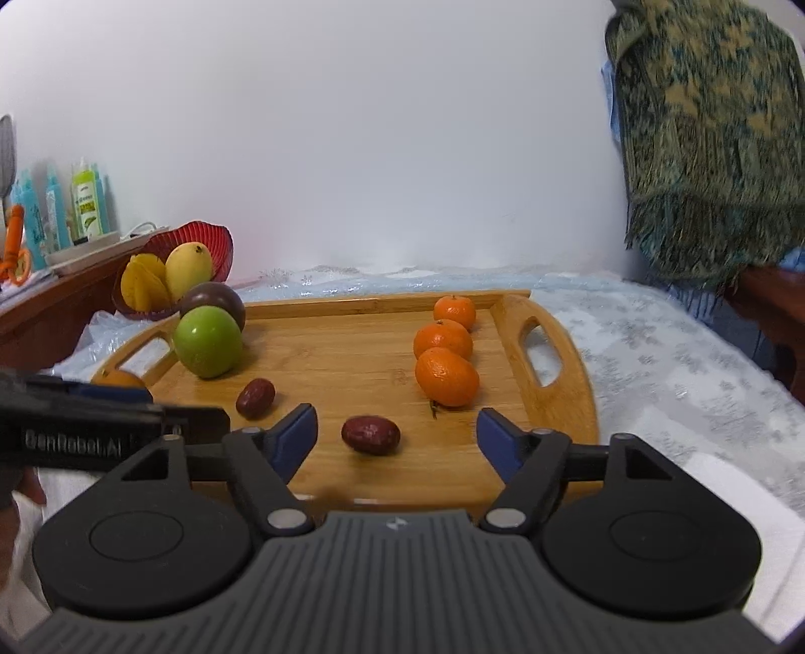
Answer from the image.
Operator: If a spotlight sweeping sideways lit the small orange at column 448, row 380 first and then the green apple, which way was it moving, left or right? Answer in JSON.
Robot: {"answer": "left"}
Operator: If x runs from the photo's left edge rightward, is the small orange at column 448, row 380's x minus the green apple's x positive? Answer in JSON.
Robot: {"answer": "yes"}
